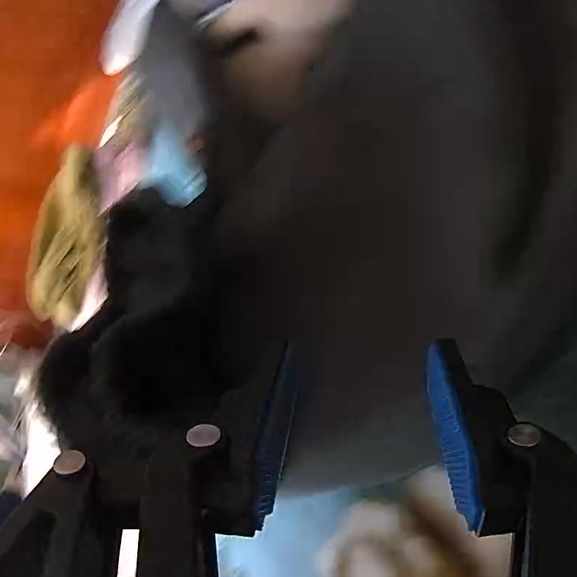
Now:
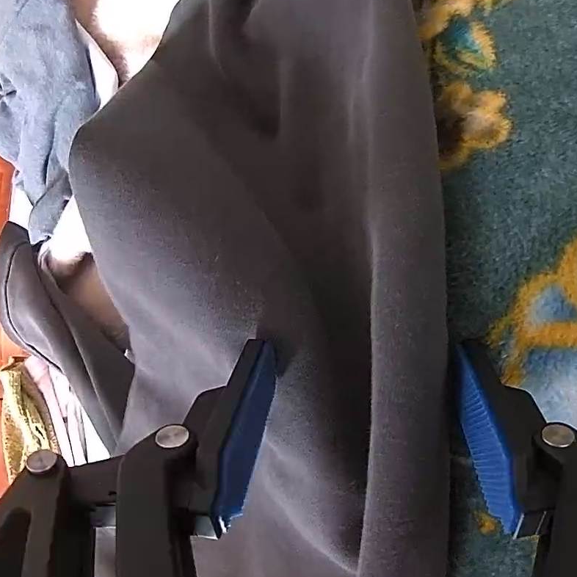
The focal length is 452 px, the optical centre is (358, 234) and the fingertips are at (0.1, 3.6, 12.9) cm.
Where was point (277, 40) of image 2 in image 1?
out of view
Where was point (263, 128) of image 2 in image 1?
out of view
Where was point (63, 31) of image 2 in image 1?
out of view
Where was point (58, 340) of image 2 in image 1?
[197, 100]
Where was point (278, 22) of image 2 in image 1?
out of view
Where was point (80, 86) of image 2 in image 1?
out of view
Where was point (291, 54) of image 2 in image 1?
out of view
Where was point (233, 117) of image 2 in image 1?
out of view
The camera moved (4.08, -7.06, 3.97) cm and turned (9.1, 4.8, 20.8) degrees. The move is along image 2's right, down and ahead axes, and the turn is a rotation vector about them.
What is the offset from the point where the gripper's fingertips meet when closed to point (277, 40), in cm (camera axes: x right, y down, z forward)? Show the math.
Same point in image 1: out of view, so can't triangulate
Depth by eye ≈ 14.5 cm
Right of the camera ≈ -2.8 cm
Down from the camera ≈ -6.8 cm
From the fingertips = (right, down, depth) − fingertips = (-2.8, -6.8, 14.5) − (0.1, 3.6, 12.9) = (-2.9, -10.4, 1.6) cm
Would the fingertips close on that exact spot? no
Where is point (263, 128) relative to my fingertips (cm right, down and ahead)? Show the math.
Same point in image 1: out of view, so can't triangulate
Depth by eye ≈ 14.4 cm
Right of the camera = (x − centre x) × depth / focal length = (263 − 358) × 14.4 / 452 = -3.0 cm
Down from the camera = (y − centre y) × depth / focal length = (128 − 234) × 14.4 / 452 = -3.4 cm
From the fingertips = (right, down, depth) − fingertips = (-3.0, -3.4, 14.4) − (0.1, 3.6, 12.9) = (-3.1, -7.0, 1.5) cm
Would the fingertips close on that exact spot? no
